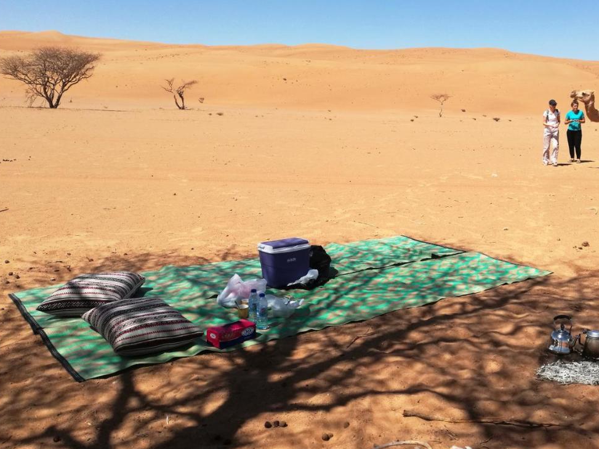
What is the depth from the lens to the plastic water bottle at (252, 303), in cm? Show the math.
Opposite edges: (254, 288), (254, 322)
Real size parallel to the image plane ≈ 30.1 cm
Size in pixels = 322 - 288 = 34 px
Focal length ≈ 570 px
Depth = focal length * real size / size in pixels = 570 * 30.1 / 34 = 504.6 cm
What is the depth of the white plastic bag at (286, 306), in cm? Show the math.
Opposite edges: (266, 298), (302, 303)
Real size parallel to the image plane ≈ 33.2 cm
Size in pixels = sqrt((302 - 266)^2 + (303 - 298)^2) = 36 px
Depth = focal length * real size / size in pixels = 570 * 33.2 / 36 = 525.7 cm
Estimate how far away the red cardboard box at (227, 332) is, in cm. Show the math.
Opposite edges: (205, 340), (256, 328)
Real size parallel to the image plane ≈ 41.6 cm
Size in pixels = sqrt((256 - 205)^2 + (340 - 328)^2) = 52 px
Depth = focal length * real size / size in pixels = 570 * 41.6 / 52 = 456.0 cm
